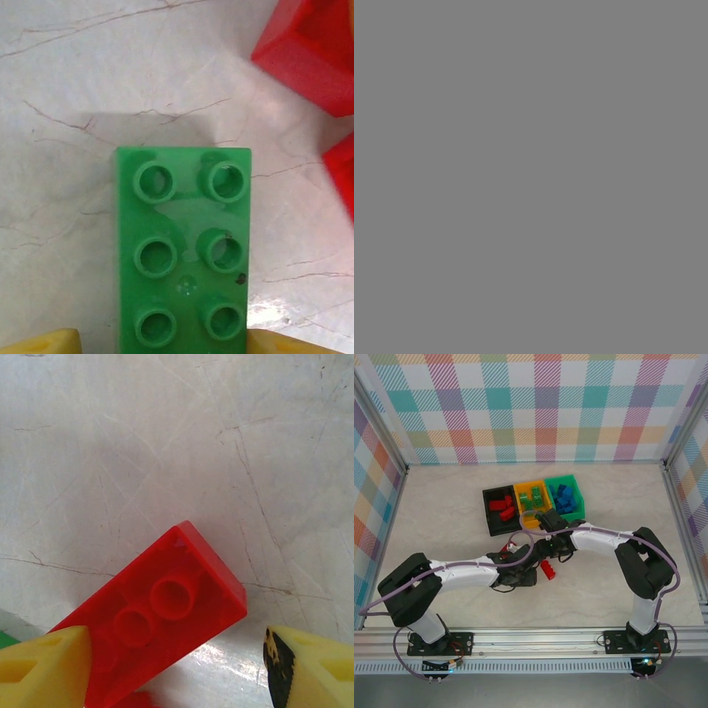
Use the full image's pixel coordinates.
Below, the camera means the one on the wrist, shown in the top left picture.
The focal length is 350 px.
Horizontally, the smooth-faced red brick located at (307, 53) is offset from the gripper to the right.
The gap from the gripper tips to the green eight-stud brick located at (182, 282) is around 2.4 centimetres.
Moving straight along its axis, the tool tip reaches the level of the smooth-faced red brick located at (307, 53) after 2.2 centimetres.
